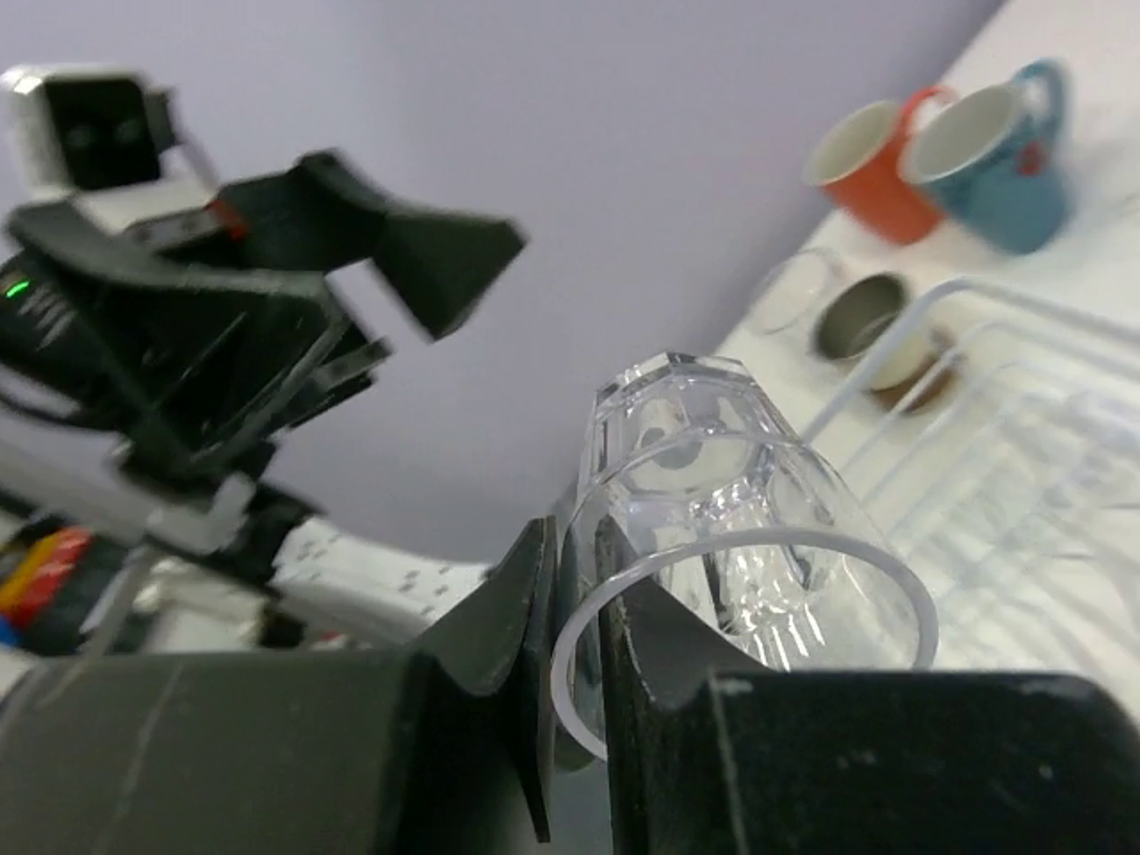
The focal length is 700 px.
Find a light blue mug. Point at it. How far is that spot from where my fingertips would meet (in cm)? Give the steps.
Where the fingertips would meet: pixel (577, 523), depth ≈ 14.9 cm
Light blue mug: pixel (984, 161), depth ≈ 44.4 cm
Forward = object depth − fingertip depth = 44.4 − 14.9 = 29.5 cm
Right of the fingertips ≈ 25.8 cm
Down from the fingertips ≈ -19.6 cm
Total distance = √(forward² + right² + down²) = √(29.5² + 25.8² + (-19.6)²) = 43.8 cm
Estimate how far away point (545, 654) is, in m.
0.077
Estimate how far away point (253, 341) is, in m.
0.220
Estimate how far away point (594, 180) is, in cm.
70.3
